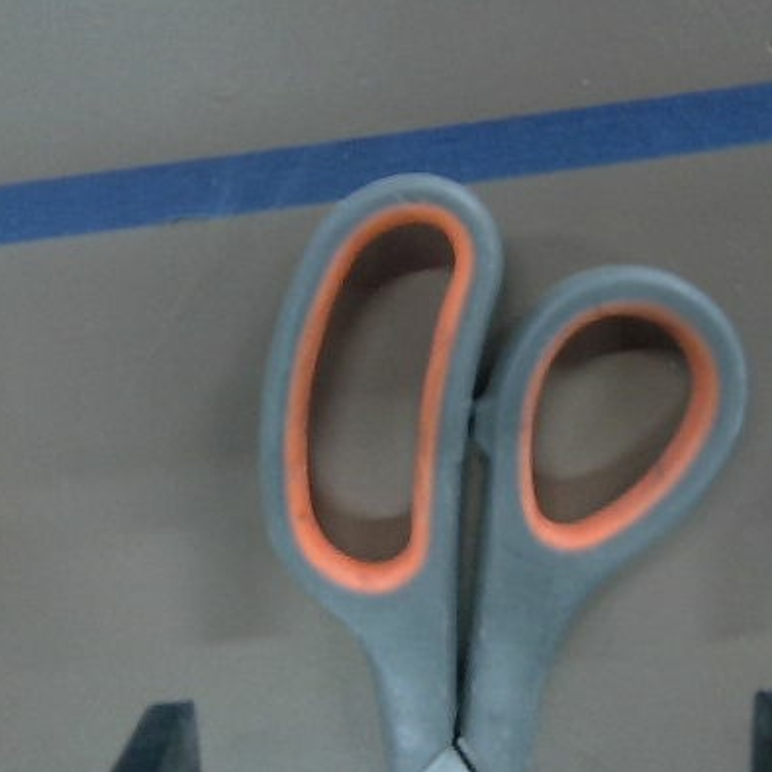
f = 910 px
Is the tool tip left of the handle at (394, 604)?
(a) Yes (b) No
(b) No
